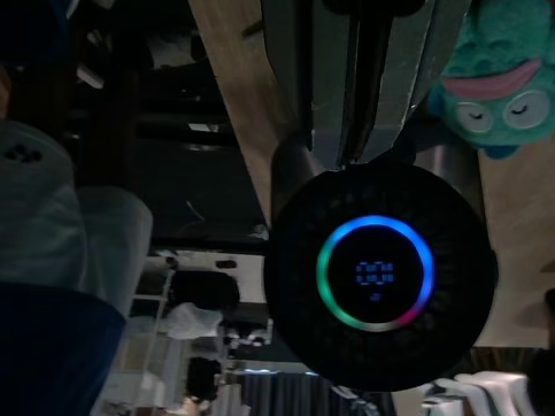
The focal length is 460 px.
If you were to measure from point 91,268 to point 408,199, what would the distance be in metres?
0.724

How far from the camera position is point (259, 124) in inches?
13.06

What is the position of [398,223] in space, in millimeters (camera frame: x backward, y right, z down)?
(-256, 68, 9)

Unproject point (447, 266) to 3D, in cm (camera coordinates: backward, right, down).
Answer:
(-25.0, 9.4, 3.2)

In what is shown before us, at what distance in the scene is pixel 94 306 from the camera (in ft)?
2.682

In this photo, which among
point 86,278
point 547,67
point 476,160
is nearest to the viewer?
point 547,67

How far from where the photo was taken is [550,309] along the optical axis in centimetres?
54.9

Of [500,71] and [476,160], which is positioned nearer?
[500,71]

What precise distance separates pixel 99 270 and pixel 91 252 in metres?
0.036

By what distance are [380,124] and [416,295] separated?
0.189 metres

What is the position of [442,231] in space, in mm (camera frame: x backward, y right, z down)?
(-251, 91, 13)

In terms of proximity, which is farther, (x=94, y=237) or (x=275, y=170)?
(x=94, y=237)

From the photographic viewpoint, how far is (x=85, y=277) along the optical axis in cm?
83.1

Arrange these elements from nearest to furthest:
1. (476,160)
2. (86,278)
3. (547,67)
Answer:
(547,67)
(476,160)
(86,278)

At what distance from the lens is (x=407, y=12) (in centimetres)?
6.5

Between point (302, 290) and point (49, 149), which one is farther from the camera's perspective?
point (49, 149)

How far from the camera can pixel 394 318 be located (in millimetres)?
257

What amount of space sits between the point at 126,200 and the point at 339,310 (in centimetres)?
76.7

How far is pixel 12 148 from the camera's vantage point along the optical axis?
2.683ft

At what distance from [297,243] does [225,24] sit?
125 millimetres

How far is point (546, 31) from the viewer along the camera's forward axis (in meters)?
0.200

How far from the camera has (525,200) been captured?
16.21 inches
